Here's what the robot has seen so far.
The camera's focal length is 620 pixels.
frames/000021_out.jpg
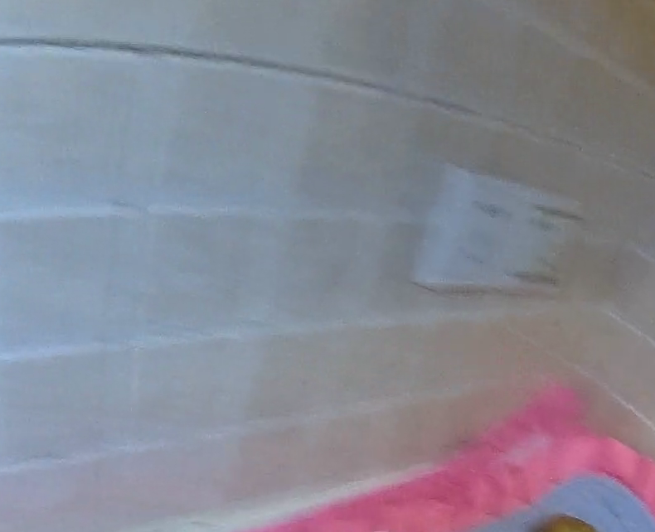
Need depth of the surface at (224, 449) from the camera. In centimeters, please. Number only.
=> 41.1
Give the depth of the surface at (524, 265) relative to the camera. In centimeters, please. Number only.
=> 49.9
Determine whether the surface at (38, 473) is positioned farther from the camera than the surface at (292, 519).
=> no
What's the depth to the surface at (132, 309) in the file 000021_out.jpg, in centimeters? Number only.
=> 32.7
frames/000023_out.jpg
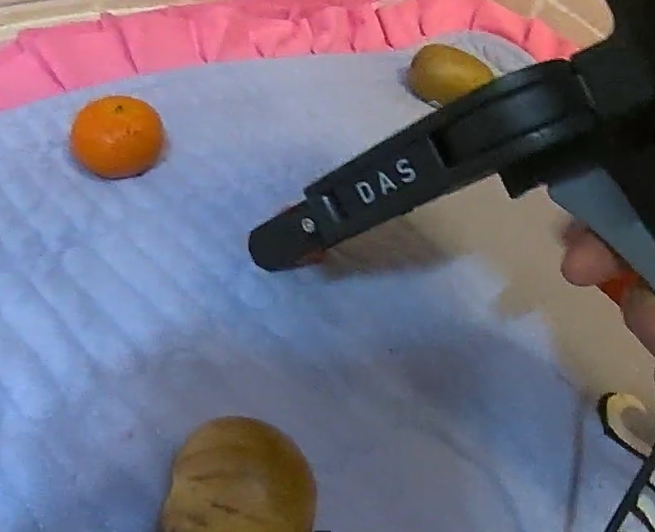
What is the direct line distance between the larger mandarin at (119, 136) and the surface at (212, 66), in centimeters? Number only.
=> 13.9
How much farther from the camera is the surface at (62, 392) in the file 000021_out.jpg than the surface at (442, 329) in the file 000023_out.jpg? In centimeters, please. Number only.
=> 5.6
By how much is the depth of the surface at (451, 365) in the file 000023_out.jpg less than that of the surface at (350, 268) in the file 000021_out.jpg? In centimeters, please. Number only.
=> 15.1
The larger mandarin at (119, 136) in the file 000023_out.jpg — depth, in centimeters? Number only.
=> 25.4
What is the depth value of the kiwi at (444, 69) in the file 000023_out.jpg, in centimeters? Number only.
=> 44.3
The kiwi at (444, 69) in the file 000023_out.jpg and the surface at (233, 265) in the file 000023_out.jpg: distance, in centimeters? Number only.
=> 27.7
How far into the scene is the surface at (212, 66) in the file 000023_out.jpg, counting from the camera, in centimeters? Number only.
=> 37.3
